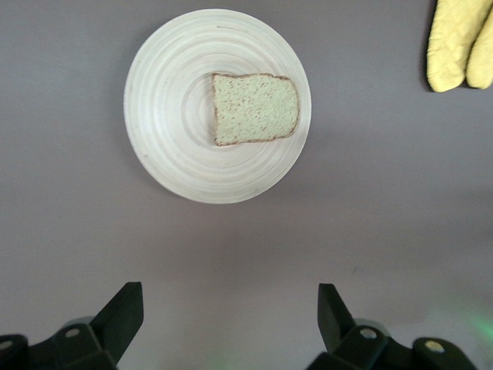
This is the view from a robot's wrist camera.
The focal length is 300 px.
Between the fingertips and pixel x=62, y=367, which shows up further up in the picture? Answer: The fingertips are further up in the picture.
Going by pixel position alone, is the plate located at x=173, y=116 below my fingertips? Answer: No.
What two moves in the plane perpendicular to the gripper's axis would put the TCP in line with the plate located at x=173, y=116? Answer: Move the gripper 113 mm to the left and 151 mm up.
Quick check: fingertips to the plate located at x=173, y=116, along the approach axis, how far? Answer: Estimated 337 mm.
